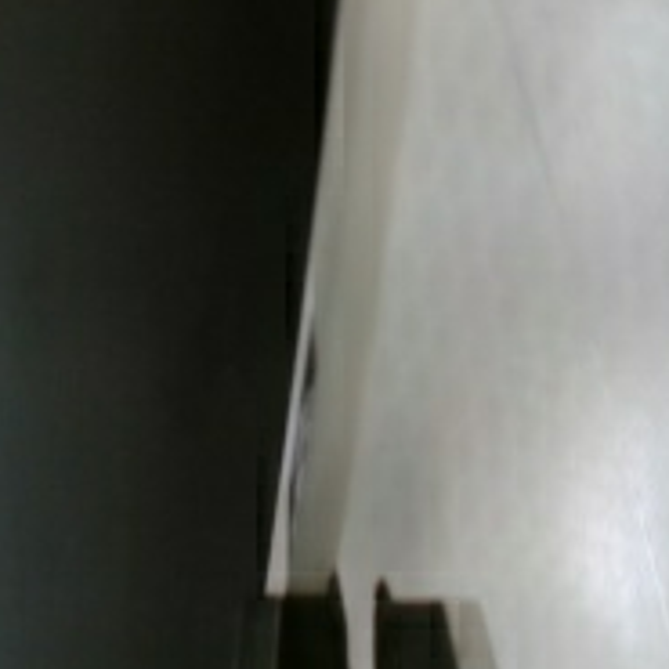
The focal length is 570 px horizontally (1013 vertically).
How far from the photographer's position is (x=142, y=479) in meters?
0.110

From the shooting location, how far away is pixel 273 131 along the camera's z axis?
0.099m

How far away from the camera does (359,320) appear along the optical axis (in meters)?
0.111

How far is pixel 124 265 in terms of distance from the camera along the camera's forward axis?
102 mm

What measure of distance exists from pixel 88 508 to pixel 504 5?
0.308ft

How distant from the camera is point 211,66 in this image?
0.314 ft

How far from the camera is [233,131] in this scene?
9.8 cm

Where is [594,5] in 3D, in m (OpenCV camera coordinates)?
(0.045, -0.032, 0.100)

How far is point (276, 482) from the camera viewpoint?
0.372 feet

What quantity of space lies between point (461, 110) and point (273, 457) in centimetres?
5.1

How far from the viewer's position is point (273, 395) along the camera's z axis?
4.29 inches

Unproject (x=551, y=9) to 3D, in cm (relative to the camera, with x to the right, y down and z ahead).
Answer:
(3.8, -3.2, 10.1)

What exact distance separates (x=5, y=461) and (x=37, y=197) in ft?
0.101

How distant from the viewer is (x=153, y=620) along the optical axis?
0.116m

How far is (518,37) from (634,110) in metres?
0.022

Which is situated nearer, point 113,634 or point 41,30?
point 41,30

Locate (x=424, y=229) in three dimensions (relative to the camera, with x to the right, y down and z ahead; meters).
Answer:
(0.017, -0.011, 0.108)

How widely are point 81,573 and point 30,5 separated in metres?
0.061
